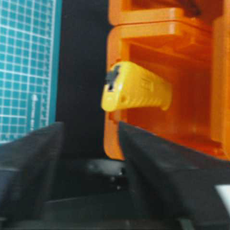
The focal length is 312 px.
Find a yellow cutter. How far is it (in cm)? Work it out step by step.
Location: (136, 91)
Opposite edges: (135, 63), (137, 107)
Span in the image = √((137 − 135)² + (107 − 63)²) = 44 px
Real span ≈ 3.3 cm
Distance = focal length × real span ÷ span in the image = 312 × 3.3 ÷ 44 = 23.4 cm
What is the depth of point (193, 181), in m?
0.08
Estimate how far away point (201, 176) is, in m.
0.09
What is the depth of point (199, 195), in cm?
8.0
